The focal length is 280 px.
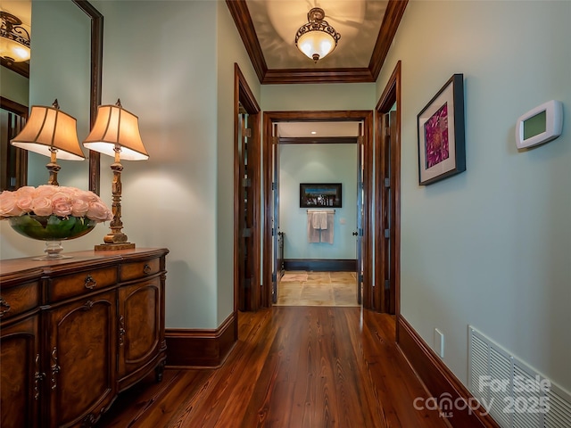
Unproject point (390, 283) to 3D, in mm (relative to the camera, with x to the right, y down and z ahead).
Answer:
(1176, 786, 3148)

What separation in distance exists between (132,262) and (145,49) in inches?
59.9

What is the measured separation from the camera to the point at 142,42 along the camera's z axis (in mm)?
2004

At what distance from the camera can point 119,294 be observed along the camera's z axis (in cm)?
143

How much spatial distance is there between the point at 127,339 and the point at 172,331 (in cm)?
48

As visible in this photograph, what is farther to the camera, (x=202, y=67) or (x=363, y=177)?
(x=363, y=177)

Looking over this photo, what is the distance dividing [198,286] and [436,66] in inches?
80.3

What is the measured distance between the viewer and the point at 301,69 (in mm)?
3281

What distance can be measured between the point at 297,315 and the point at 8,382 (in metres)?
2.41

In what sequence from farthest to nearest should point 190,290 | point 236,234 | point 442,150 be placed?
point 236,234 → point 190,290 → point 442,150

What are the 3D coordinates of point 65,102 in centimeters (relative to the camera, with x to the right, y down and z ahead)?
(-136, -69, 173)

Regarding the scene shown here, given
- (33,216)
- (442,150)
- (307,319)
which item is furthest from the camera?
(307,319)

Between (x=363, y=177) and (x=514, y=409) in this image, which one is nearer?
(x=514, y=409)

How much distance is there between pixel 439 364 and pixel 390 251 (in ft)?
5.53

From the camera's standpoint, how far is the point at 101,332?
1.33m

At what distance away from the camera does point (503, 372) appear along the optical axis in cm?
102

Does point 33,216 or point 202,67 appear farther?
point 202,67

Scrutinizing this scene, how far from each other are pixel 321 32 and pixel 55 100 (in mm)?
1867

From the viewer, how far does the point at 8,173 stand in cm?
141

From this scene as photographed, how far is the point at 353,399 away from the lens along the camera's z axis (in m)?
1.57

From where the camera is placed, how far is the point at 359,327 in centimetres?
268

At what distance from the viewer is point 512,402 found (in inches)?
38.0

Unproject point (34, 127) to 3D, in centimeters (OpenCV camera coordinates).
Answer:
(-125, -43, 140)
